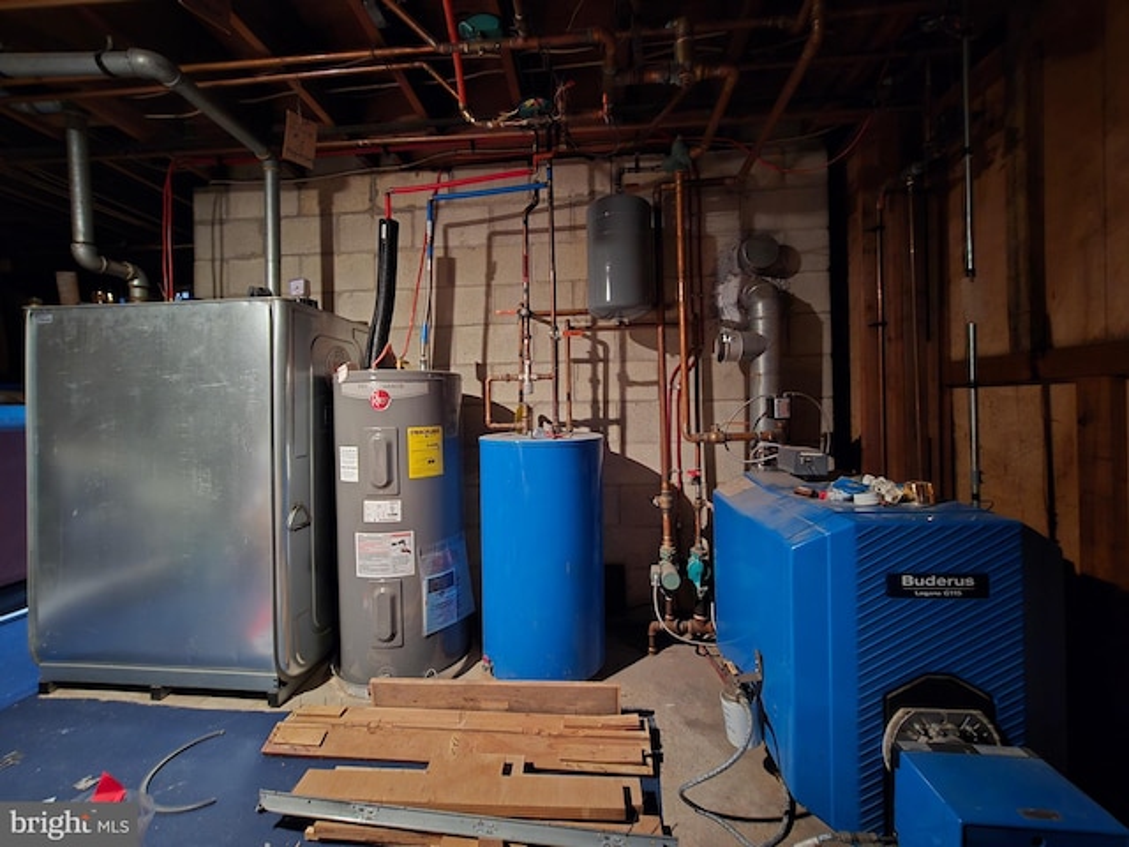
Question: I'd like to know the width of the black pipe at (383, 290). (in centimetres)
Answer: Approximately 6.4 centimetres.

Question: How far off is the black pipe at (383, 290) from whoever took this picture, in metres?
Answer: Approximately 2.007 metres.

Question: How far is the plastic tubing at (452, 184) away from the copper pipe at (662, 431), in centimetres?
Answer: Approximately 129.1 centimetres.

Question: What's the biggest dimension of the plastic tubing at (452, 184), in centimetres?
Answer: Approximately 59.7 centimetres.

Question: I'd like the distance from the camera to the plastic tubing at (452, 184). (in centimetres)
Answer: Approximately 222.4 centimetres.

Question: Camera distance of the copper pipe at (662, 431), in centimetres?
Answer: Approximately 212.7 centimetres.

